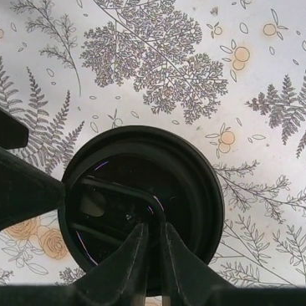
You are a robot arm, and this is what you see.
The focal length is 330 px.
1. Check the distance from my fingertips to the lid @ (140,206). I need it in m. Digits only.
0.016
